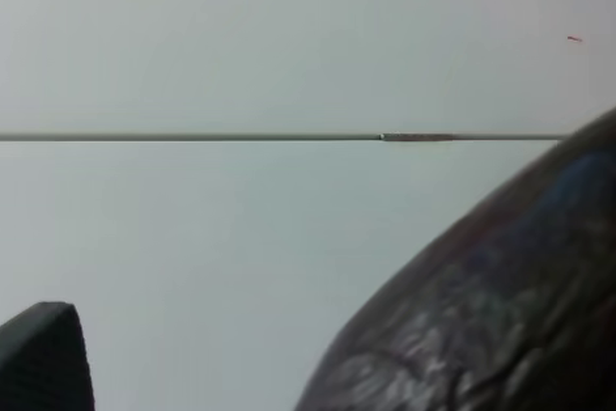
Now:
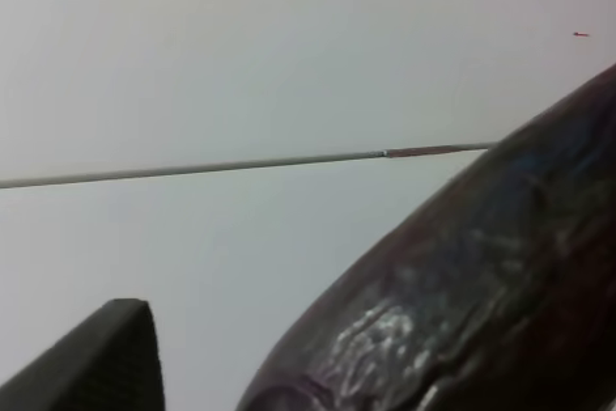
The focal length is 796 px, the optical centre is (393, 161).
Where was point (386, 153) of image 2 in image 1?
[383, 137]
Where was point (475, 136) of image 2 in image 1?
[470, 127]
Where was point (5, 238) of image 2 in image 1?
[11, 189]
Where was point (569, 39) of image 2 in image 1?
[564, 43]
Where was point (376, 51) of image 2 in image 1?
[379, 38]
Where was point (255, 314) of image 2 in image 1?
[249, 281]
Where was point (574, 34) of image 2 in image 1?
[568, 38]
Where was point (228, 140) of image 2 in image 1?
[232, 112]
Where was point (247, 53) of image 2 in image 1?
[256, 29]
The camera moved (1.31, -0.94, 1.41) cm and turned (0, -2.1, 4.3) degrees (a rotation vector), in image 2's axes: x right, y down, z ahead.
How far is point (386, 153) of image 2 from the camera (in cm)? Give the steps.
Match in image 1: (383, 137)
Lens distortion: small
With the camera's turn undone = (383, 137) rotated by (0, 2.1, -4.3) degrees = (410, 137)
Shift in x = 410 − 386 = 24 px
Pixels from centre = 410 − 393 = 17 px
Depth = (focal length × move right − pixels from centre × move ahead) / shift = (796 × 1.31 − 17 × 1.41) / 24 = (1042.76 − 23.97) / 24 = 1018.79 / 24 = 42.4 cm
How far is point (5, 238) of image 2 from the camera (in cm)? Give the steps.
Match in image 1: (11, 189)
Lens distortion: small
With the camera's turn undone = (11, 189) rotated by (0, 2.1, -4.3) degrees = (49, 216)
Shift in x = 49 − 5 = 44 px
Pixels from centre = 49 − 393 = -344 px
Depth = (focal length × move right − pixels from centre × move ahead) / shift = (796 × 1.31 − (-344) × 1.41) / 44 = (1042.76 − (-485.04)) / 44 = 1527.8 / 44 = 34.7 cm
